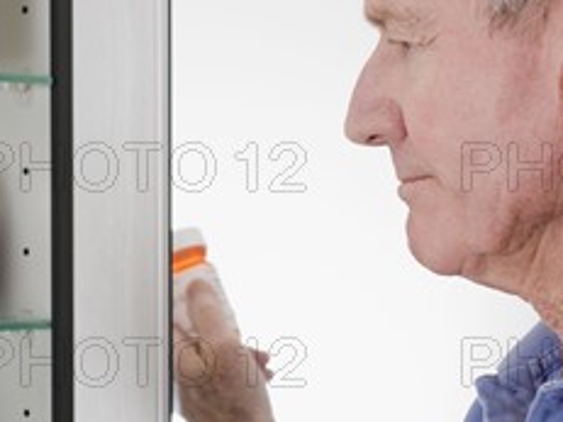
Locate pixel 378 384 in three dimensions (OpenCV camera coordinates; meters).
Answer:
(0.06, 0.11, 1.19)

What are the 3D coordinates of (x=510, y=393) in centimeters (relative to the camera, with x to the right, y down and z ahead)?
(13, 10, 104)

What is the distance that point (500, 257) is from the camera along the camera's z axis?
3.22 ft

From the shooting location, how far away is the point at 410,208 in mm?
999

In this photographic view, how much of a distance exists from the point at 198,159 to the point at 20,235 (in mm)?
191

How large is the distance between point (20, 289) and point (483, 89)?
510 millimetres

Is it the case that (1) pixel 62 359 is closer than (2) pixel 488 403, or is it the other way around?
(2) pixel 488 403

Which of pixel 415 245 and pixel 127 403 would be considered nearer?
pixel 415 245

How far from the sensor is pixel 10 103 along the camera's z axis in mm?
1363

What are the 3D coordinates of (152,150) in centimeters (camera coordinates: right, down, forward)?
(-9, -4, 124)

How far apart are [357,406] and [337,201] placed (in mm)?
135

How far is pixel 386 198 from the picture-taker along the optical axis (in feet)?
3.95

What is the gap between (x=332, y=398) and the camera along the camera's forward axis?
1.20m

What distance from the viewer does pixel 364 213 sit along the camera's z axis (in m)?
1.21

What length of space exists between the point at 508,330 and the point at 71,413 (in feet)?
1.08

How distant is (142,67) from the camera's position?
125 centimetres

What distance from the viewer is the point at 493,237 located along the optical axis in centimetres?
97

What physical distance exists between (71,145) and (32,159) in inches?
2.0

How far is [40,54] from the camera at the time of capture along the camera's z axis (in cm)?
133

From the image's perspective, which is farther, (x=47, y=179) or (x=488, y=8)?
(x=47, y=179)

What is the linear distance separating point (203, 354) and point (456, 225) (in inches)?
12.3
